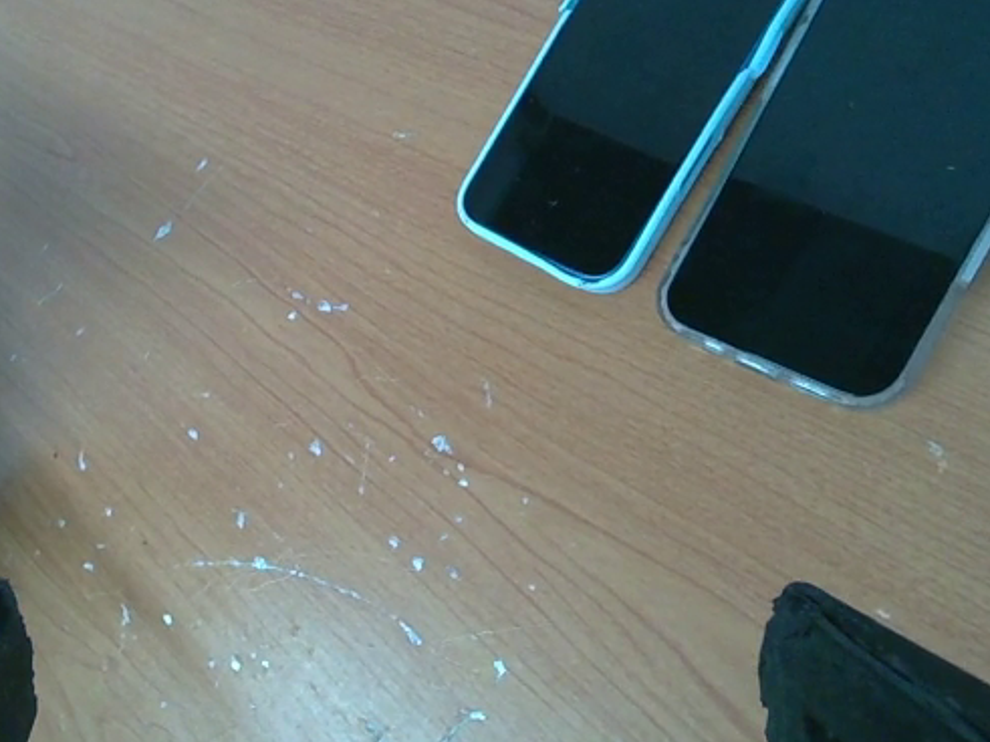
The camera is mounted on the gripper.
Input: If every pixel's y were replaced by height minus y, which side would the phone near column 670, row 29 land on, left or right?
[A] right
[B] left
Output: [A] right
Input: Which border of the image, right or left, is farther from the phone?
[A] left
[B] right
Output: [A] left
